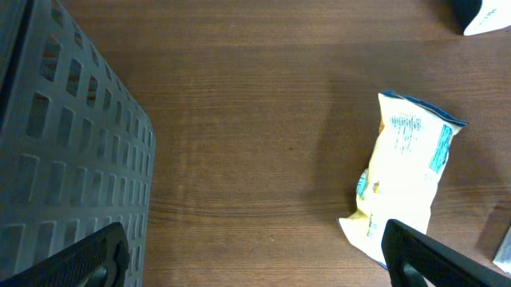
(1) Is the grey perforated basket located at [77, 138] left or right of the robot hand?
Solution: left
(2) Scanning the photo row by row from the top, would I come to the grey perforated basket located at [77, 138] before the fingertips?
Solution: yes
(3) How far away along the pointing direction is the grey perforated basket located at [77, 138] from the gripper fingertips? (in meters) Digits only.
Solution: 0.094
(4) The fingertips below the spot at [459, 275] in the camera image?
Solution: no
